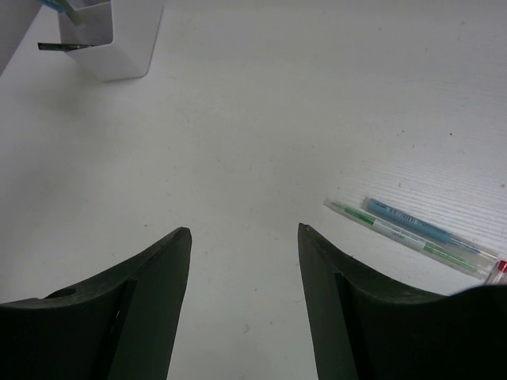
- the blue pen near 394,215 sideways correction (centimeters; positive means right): 13.8
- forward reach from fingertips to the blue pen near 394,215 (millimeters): 91
